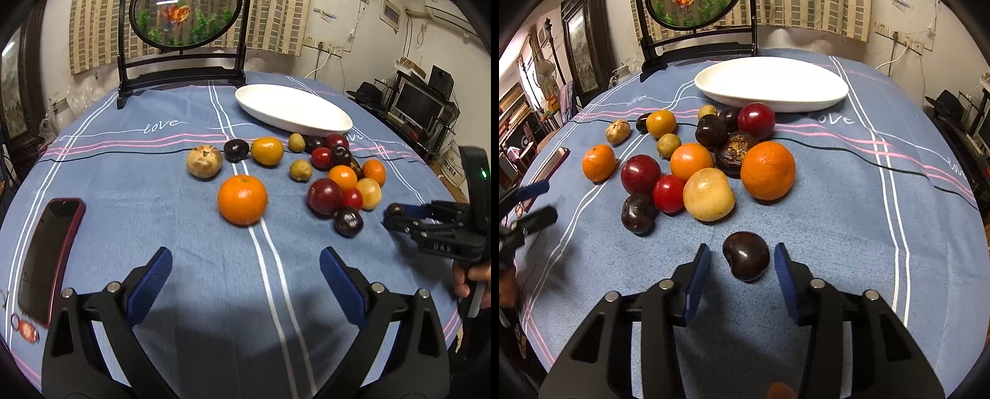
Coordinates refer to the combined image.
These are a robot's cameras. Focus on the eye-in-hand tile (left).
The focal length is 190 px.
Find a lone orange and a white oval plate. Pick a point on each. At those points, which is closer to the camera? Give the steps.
Lone orange: pixel (242, 200), depth: about 15.4 cm
White oval plate: pixel (295, 109), depth: about 39.4 cm
Depths: 15.4 < 39.4
Closer: lone orange
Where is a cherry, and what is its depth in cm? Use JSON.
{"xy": [395, 210], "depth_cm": 18.3}
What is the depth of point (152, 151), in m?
0.236
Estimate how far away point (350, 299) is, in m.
0.067
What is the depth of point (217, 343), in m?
0.097
